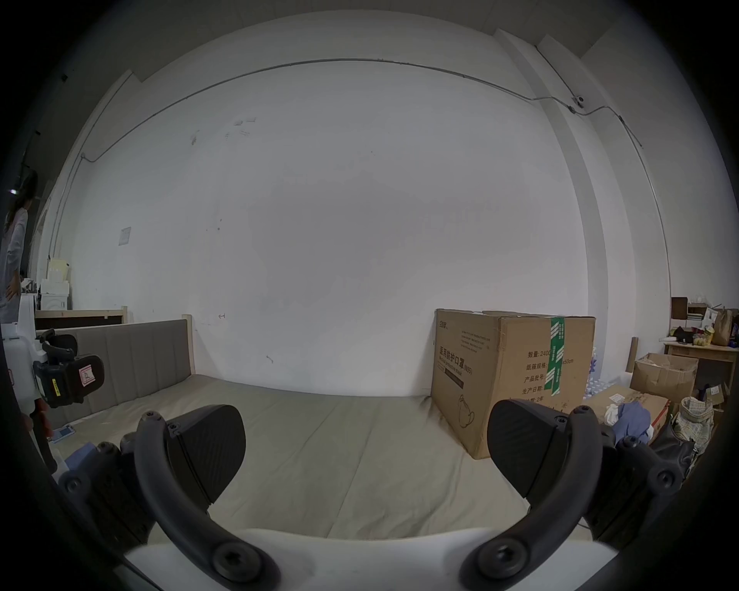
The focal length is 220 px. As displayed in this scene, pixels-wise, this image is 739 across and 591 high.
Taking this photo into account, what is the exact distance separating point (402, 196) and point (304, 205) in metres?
0.570

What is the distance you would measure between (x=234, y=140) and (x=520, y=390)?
2.179 meters

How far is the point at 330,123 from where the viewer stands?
118.1 centimetres

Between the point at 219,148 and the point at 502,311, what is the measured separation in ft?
7.548

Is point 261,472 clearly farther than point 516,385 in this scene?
No

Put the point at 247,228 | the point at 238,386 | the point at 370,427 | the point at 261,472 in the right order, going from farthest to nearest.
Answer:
the point at 247,228 > the point at 238,386 > the point at 370,427 > the point at 261,472

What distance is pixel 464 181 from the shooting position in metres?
1.178

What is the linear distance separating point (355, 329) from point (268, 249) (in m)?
0.676

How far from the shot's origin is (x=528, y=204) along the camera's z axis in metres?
1.179

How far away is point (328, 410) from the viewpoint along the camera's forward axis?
3.031 feet

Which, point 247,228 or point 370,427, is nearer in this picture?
point 370,427

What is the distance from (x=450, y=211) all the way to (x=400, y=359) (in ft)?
2.944

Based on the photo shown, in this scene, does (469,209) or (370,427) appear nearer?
(370,427)

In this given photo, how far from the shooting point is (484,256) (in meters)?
1.173

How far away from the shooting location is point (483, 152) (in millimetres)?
1184

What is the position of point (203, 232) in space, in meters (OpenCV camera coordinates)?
(-1.094, -0.417, 1.134)

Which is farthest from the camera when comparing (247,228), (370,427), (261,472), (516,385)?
(247,228)

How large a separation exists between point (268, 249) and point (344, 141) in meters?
0.843

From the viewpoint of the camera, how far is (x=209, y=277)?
1133 mm

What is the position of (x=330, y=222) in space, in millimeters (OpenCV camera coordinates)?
(-221, -413, 1163)

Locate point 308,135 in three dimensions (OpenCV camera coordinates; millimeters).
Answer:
(-413, -1078, 1175)

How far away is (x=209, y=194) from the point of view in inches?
44.85

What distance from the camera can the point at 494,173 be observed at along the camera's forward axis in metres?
1.181
